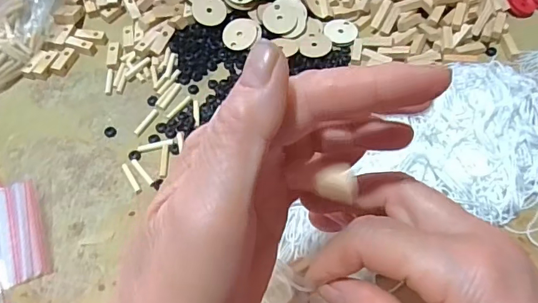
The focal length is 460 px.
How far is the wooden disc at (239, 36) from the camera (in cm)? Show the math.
Edge pixels: (221, 34), (260, 34)
Real size ≈ 3.8 cm
Size in pixels = 260 - 221 = 39 px
Distance = focal length · real size / size in pixels = 460 · 3.8 / 39 = 44.8 cm
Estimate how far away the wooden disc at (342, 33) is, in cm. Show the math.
Edge pixels: (322, 32), (358, 32)
Real size ≈ 3.6 cm
Size in pixels = 358 - 322 = 36 px
Distance = focal length · real size / size in pixels = 460 · 3.6 / 36 = 46.0 cm
